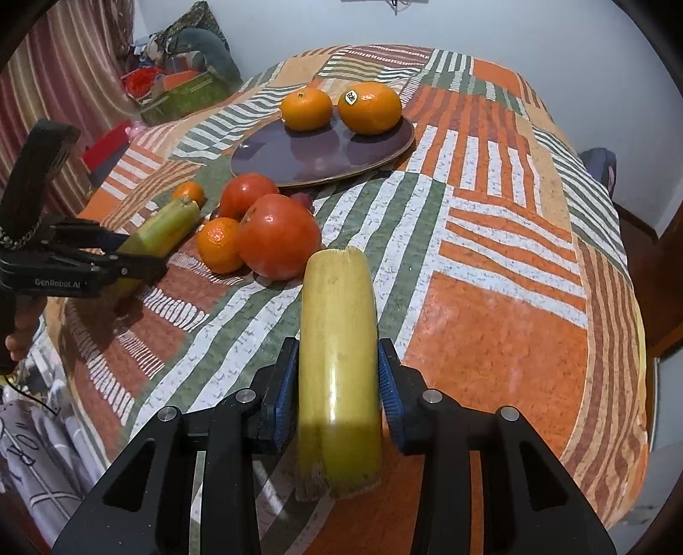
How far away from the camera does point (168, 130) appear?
33.6cm

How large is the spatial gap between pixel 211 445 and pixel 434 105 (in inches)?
17.06

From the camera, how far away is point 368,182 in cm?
19.7

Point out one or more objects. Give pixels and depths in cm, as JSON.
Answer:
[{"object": "fabric-covered box", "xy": [183, 96], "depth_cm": 102.2}]

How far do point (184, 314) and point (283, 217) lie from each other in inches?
3.36

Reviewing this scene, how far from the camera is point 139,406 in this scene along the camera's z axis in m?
0.101

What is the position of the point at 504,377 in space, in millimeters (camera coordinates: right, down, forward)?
(88, 48, 109)

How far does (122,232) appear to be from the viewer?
217 mm

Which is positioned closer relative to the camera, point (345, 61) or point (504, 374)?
point (504, 374)

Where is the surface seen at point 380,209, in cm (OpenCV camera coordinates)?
(3.2, -5.2, 17.8)

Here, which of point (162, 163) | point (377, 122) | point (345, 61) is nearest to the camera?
point (377, 122)

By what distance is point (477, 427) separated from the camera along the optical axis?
6.1 centimetres

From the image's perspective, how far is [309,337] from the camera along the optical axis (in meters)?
0.100

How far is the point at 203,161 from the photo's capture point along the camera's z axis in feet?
1.030

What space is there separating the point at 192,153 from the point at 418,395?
0.428 meters

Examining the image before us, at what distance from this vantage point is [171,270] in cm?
17.5

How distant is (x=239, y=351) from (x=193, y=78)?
1.706m

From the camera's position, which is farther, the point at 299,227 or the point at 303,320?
the point at 299,227
